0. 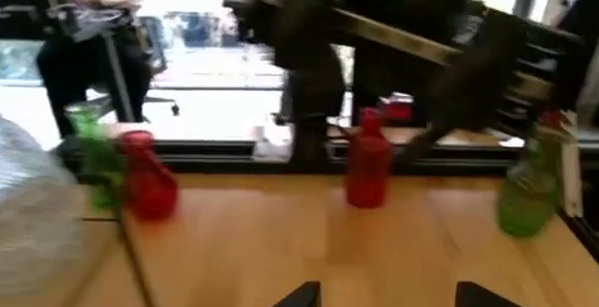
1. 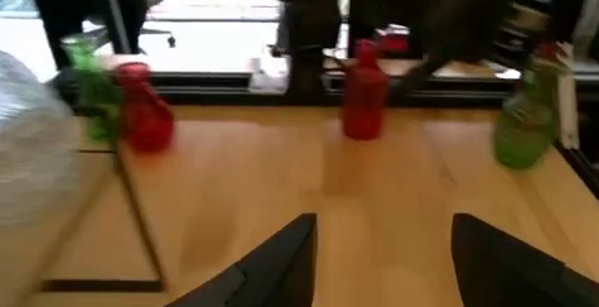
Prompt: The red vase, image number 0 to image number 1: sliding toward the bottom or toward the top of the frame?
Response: Toward the top

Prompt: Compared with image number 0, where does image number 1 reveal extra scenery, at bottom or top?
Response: Bottom

